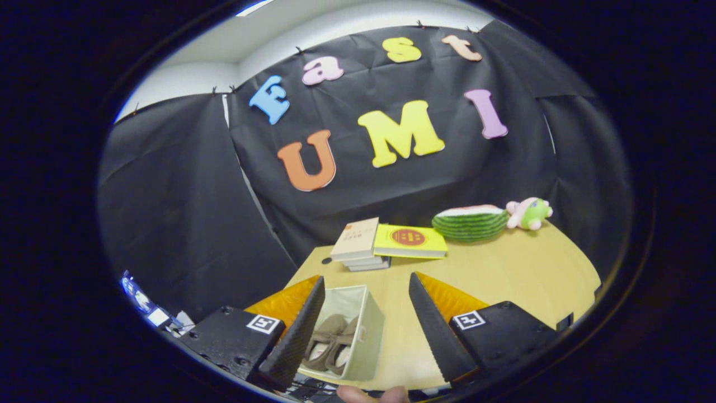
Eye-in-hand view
Q1. Which is farther from the spot the photo was taken from, the wooden table near (504,275) or the watermelon-slice toy near (470,222)?
A1. The watermelon-slice toy.

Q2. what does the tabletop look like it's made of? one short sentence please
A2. it looks like it's made of light-coloured wood.

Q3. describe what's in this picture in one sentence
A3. a fisheye view past two gripper jaws shows a table with books, a watermelon-like item, a pink and green plush toy and a box with shoes in it, in front of a black backdrop with colourful letters.

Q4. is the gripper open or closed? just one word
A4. open

